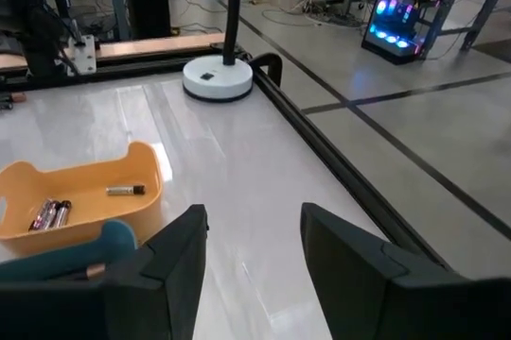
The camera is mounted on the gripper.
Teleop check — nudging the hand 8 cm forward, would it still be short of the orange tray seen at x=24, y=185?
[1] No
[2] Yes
[2]
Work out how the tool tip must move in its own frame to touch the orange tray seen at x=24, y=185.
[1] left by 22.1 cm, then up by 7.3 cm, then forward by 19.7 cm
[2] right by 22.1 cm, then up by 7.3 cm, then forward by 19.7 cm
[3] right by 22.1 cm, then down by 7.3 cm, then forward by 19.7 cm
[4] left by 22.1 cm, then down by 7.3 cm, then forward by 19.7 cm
[4]
